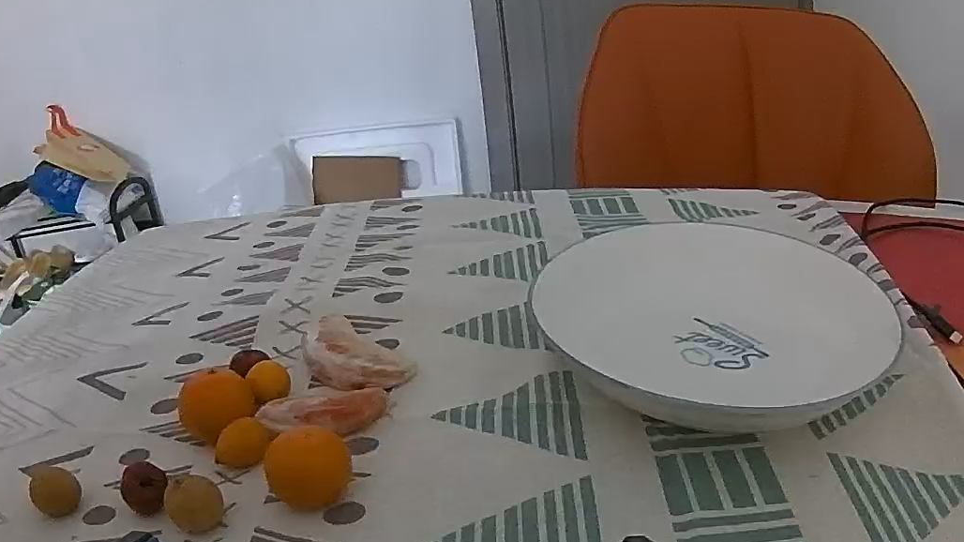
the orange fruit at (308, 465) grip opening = 38 mm
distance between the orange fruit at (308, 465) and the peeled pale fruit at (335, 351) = 105 mm
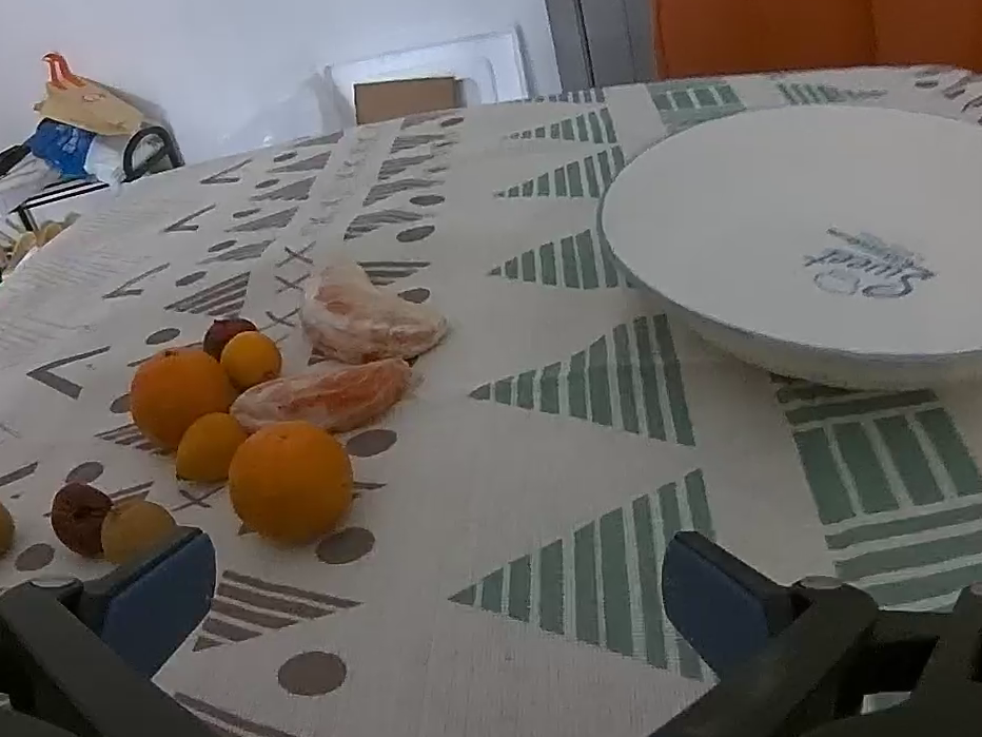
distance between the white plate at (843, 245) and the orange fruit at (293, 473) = 237 mm
